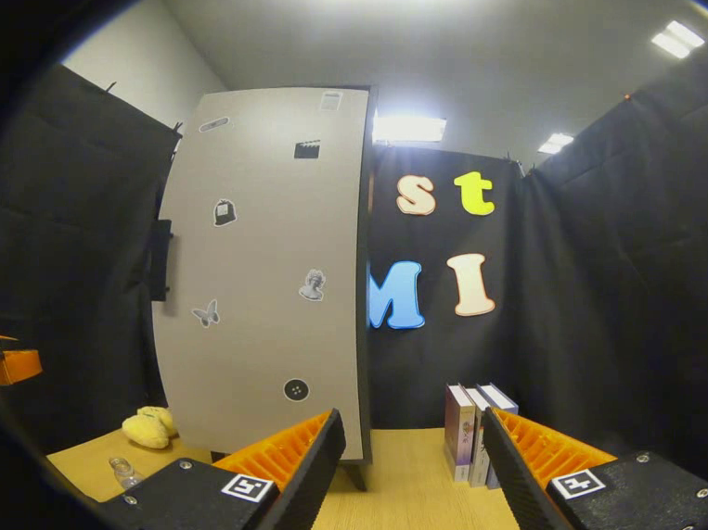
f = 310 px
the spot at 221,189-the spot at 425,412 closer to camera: The spot at 221,189
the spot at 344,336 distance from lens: 0.402 m
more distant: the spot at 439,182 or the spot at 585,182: The spot at 439,182
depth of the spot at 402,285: 1.137 m
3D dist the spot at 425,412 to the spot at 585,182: 1.125 m
